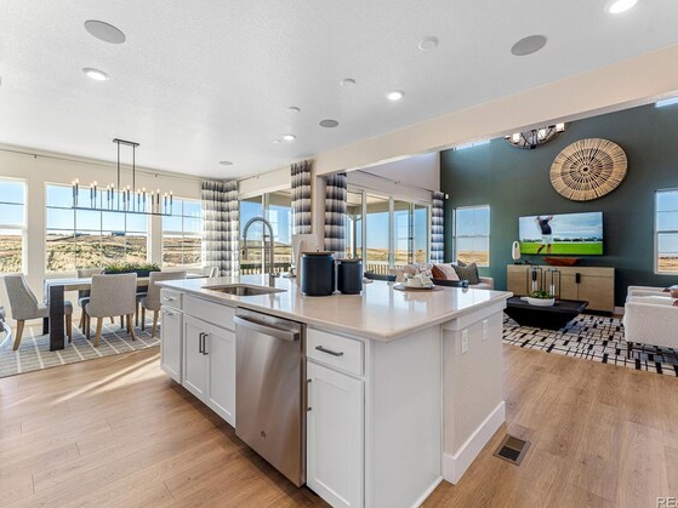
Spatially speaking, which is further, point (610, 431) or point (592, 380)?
point (592, 380)

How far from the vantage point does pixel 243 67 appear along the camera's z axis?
2.71 meters

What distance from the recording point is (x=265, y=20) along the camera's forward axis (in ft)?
7.05

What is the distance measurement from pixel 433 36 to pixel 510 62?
2.51ft

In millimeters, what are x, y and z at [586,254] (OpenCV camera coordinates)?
(4699, 1, 5981)

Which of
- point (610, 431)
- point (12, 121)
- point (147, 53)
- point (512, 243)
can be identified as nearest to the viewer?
point (610, 431)

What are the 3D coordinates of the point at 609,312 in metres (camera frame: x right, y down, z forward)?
(4.74, 1.02, 5.50)

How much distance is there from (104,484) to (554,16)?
3814 millimetres

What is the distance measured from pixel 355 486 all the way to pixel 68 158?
6.47 metres

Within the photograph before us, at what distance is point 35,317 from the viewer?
388 cm

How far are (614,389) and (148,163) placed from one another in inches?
276

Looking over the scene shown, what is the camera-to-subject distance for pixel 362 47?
243 centimetres

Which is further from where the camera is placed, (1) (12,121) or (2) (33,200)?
(2) (33,200)

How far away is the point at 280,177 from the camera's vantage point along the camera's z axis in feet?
20.0

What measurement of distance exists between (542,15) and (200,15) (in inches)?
87.1

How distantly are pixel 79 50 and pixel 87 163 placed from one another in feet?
12.5

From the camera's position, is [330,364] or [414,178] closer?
[330,364]

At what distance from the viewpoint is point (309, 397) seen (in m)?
1.52

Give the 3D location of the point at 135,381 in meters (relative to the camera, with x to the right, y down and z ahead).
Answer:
(-1.85, 1.16, 2.97)

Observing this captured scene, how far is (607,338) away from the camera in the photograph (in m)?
4.11

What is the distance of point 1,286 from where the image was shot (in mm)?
4893

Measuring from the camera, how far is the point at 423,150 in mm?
3959

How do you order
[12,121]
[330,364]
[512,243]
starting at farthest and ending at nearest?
1. [512,243]
2. [12,121]
3. [330,364]
